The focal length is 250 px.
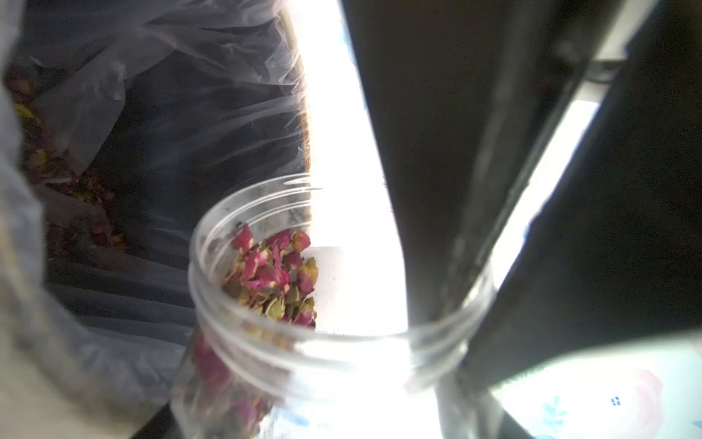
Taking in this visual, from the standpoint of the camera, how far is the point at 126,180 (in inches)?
8.78

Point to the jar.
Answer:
(323, 342)

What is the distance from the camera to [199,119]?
0.19m

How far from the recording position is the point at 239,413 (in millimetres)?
67

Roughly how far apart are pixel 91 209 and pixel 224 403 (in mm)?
257

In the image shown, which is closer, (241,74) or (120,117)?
(241,74)

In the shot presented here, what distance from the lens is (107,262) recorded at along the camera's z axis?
0.22 meters

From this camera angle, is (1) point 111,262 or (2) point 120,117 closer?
(2) point 120,117

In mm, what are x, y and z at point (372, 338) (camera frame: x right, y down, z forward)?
(9, 29, 64)

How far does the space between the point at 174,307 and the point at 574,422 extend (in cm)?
58.6

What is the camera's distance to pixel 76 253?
0.23 meters

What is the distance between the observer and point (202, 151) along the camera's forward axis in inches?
8.24

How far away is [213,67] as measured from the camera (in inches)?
6.02

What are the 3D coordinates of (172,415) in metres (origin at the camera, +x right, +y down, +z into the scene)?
(-0.042, 0.047, 0.063)

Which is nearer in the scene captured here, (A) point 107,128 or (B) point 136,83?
(B) point 136,83

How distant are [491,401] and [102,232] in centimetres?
31.1

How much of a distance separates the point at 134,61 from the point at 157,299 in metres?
0.16

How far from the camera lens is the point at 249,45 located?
13.9 centimetres
